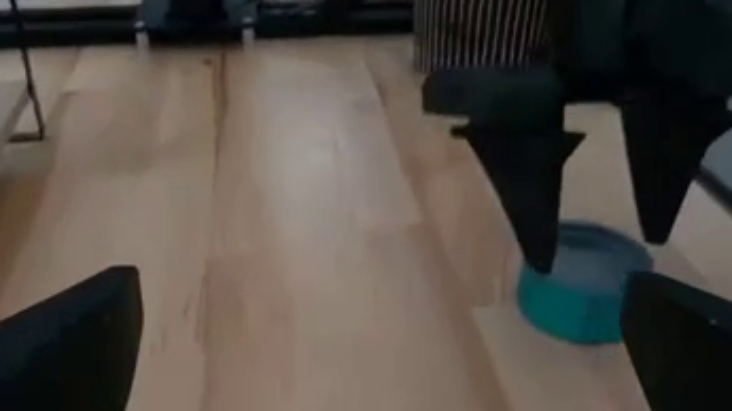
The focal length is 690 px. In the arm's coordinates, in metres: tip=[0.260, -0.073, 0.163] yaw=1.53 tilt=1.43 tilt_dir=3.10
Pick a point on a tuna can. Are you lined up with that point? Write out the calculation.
Tuna can: at (584, 278)
Going straight down, the gripper lands: below the picture
Offset right in the picture ~ 0.113 m
Offset up in the picture ~ 0.189 m
Picture right, in the arm's axes = (cos(yaw), sin(yaw)) = (cos(1.53), sin(1.53)) = (0.041, 0.999)
Picture up, in the arm's axes = (-sin(yaw), cos(yaw)) = (-0.999, 0.041)
Move = offset right * picture right + offset up * picture up = 0.113 * (0.041, 0.999) + 0.189 * (-0.999, 0.041) = (-0.184, 0.121) m
New position = tip + move = (0.260, -0.073) + (-0.184, 0.121) = (0.076, 0.048) m
Distance to move = sqrt((-0.184)**2 + 0.121**2) = 0.220 m
Lined up (within 0.02 m)? 0.220 >= 0.02, so no
